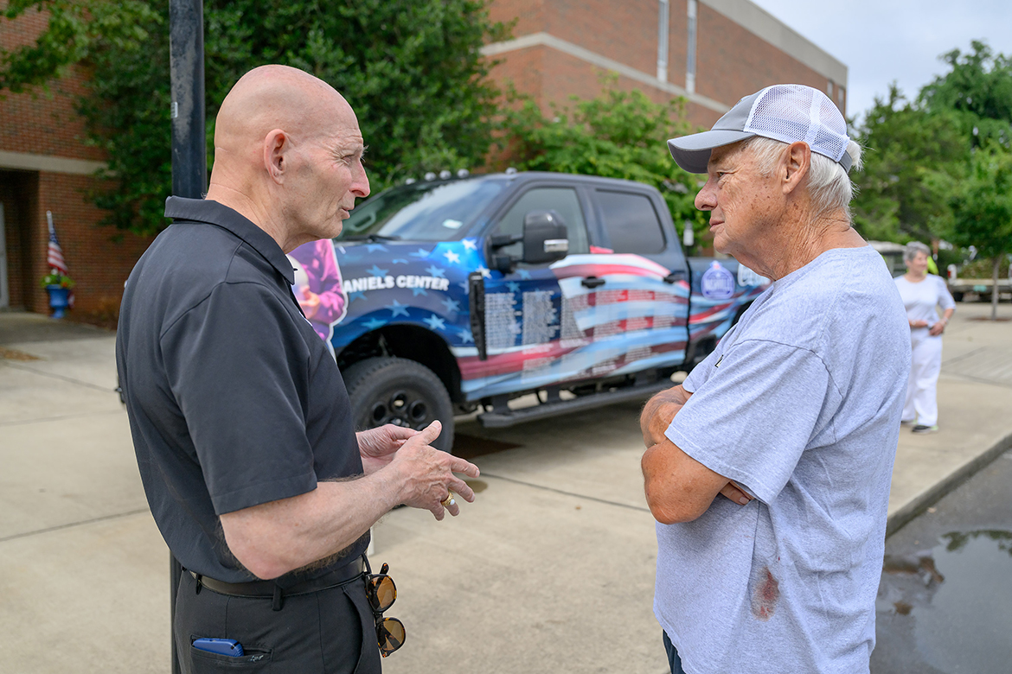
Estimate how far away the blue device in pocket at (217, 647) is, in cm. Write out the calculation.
Edge pixels: (192, 645), (243, 648)
Actual size ≈ 9.7 cm
Apparent size = √((243 - 192)² + (648 - 645)²) = 51 px
Focal length ≈ 750 px
Distance from the camera = focal length · actual size / apparent size = 750 · 9.7 / 51 = 142.6 cm
